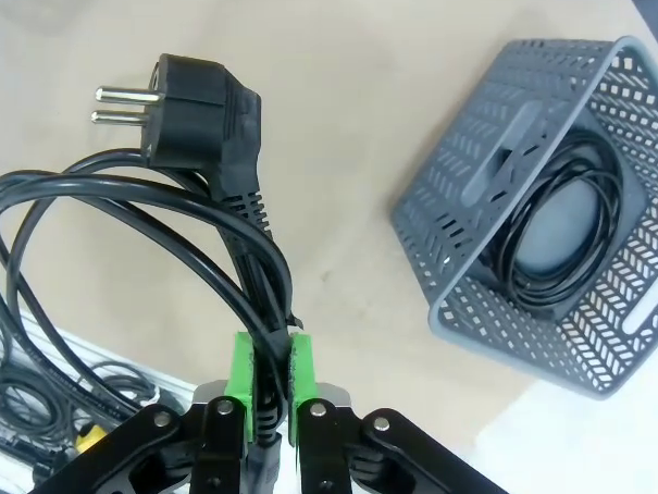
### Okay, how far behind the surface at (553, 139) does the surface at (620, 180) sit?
14.4 centimeters.

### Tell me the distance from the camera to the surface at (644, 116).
It's roughly 22.2 centimeters from the lens.

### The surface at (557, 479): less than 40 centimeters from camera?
Nope.

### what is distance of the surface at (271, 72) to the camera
I'd estimate 25.9 centimeters.

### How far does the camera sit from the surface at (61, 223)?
28.6 centimeters, roughly.

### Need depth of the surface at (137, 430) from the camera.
I'd estimate 8.3 centimeters.

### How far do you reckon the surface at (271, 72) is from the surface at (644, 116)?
About 28.6 centimeters apart.

